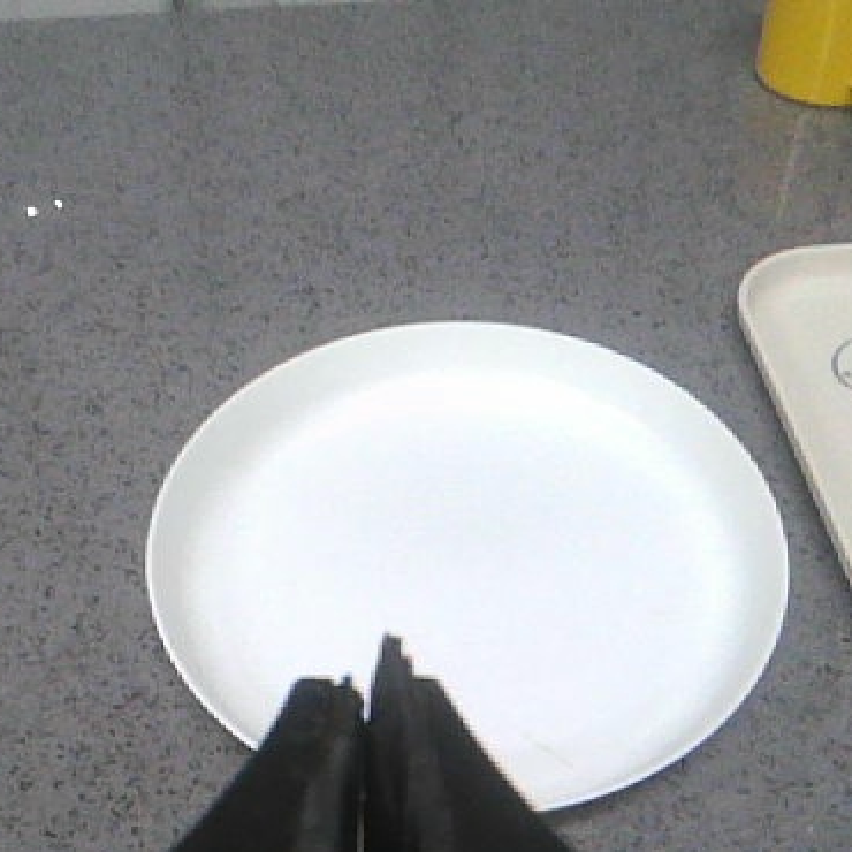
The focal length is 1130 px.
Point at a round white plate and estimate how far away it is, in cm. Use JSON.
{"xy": [500, 496], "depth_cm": 36.7}
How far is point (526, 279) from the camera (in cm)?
44.3
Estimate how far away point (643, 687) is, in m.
0.316
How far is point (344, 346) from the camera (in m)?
0.395
